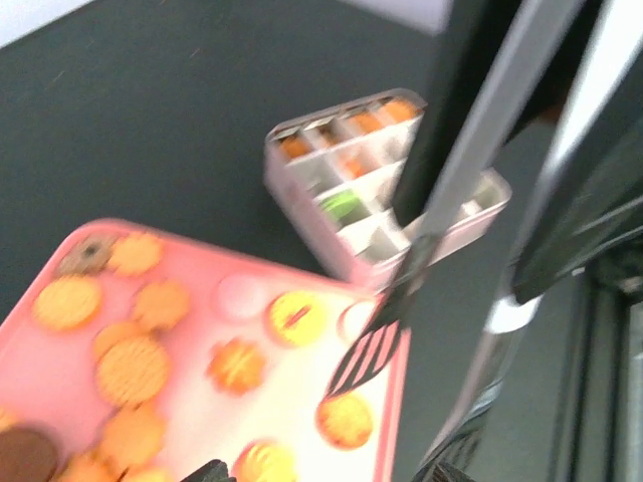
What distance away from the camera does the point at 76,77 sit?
0.515 m

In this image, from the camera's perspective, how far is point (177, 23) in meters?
0.605

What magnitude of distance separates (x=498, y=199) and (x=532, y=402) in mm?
191

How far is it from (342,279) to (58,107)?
367mm

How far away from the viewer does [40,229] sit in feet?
1.290

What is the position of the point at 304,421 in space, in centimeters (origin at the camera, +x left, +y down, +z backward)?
(1.2, 13.6, -32.7)

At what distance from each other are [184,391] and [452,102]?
28.6 cm

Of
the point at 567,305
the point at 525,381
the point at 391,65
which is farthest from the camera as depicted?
the point at 391,65

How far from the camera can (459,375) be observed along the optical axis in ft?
1.206

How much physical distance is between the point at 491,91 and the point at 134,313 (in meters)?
0.314

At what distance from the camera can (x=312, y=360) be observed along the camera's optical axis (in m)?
0.355

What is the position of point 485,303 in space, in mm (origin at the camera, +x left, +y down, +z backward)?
(-156, 60, -412)

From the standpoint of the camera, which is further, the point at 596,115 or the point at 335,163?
the point at 335,163

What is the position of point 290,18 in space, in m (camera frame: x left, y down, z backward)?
(0.046, -0.332, -0.652)

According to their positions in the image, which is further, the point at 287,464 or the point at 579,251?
the point at 287,464

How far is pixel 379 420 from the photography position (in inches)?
13.17

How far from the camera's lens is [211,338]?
1.159 ft

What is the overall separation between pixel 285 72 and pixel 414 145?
477mm

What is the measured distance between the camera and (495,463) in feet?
1.081

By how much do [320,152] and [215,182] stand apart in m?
0.114

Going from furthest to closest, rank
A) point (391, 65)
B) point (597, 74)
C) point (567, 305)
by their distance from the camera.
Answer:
point (391, 65) → point (567, 305) → point (597, 74)

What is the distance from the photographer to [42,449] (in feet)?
0.910

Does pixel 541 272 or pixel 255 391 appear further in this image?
pixel 255 391
